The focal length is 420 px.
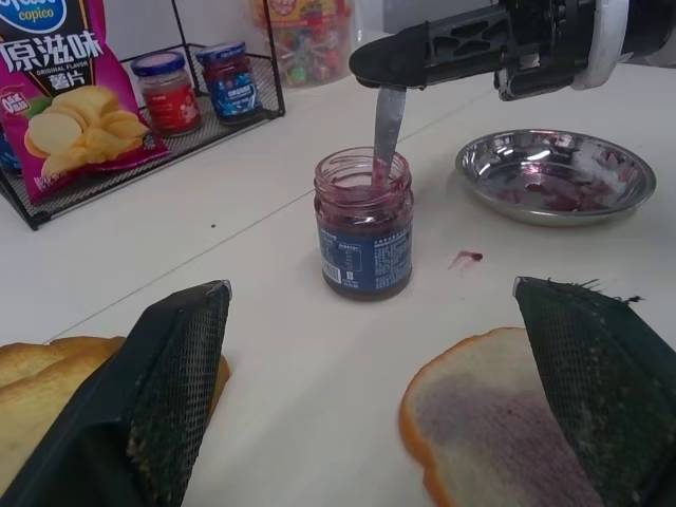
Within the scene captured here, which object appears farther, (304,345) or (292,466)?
(304,345)

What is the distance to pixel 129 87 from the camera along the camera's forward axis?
1.267 feet

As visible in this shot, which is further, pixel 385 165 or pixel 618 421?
pixel 385 165

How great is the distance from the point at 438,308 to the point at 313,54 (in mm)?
449

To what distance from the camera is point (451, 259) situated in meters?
0.280

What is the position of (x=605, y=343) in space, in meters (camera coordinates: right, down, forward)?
(0.045, 0.015, 0.069)

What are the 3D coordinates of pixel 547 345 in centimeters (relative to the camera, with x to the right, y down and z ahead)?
(4.5, 1.9, 8.9)

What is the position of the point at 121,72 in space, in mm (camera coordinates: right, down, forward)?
(-198, -169, 378)

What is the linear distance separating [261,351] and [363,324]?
0.060 meters

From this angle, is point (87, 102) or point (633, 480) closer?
point (633, 480)

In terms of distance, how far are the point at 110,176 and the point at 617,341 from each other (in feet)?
1.455

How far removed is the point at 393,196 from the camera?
21.2 centimetres

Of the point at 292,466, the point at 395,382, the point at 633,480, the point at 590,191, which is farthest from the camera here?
the point at 590,191

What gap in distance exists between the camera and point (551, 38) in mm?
181

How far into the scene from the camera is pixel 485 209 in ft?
1.049

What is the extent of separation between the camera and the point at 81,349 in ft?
0.704

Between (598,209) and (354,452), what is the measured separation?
9.86 inches

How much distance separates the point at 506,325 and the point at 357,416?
0.325ft

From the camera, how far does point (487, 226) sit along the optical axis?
304mm

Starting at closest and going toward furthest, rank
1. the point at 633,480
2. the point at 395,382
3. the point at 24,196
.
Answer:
the point at 633,480 < the point at 395,382 < the point at 24,196

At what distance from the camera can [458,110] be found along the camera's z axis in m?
0.478

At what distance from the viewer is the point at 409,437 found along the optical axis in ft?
0.585

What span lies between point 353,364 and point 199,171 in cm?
27.9
